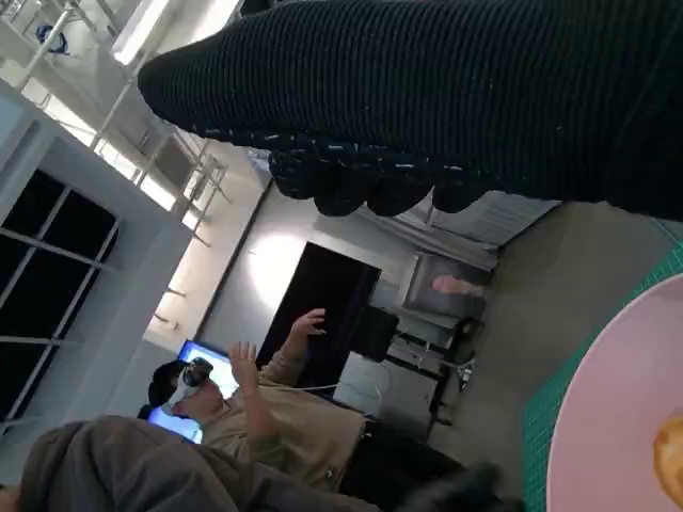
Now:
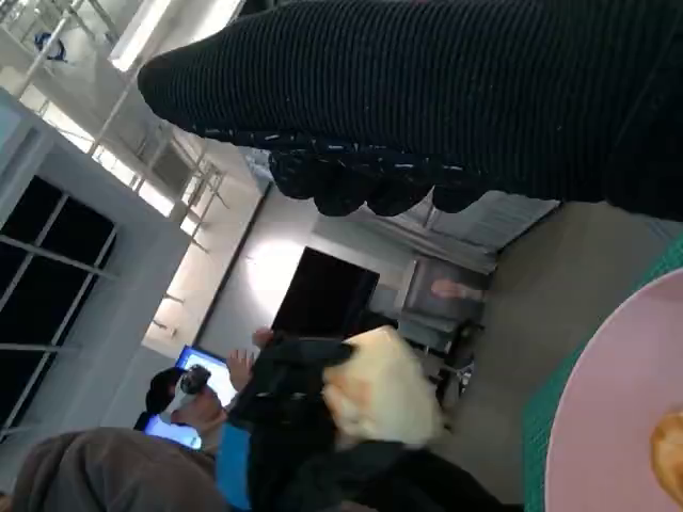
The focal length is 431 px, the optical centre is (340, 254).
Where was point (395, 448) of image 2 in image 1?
moved
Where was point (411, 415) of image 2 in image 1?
moved
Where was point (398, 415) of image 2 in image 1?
moved
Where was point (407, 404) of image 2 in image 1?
moved
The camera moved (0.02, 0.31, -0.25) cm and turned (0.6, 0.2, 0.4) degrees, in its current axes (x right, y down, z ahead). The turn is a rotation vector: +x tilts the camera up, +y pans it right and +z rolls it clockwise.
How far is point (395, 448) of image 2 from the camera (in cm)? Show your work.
In image 1: it moved, so can't triangulate
Depth ~ 16.1 cm
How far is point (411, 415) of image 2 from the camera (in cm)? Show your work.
In image 1: it moved, so can't triangulate
Depth ~ 15.7 cm
